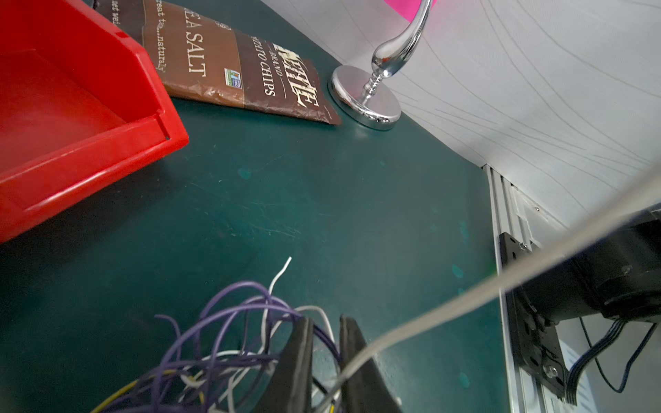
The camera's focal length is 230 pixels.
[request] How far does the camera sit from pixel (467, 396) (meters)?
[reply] 0.209 meters
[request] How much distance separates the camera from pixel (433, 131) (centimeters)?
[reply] 54.5 centimeters
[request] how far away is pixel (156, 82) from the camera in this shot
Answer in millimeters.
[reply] 169 millimeters
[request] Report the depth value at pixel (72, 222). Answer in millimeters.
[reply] 157 millimeters
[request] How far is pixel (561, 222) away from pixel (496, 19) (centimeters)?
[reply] 44.2 centimeters
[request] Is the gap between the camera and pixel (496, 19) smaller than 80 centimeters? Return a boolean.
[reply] true
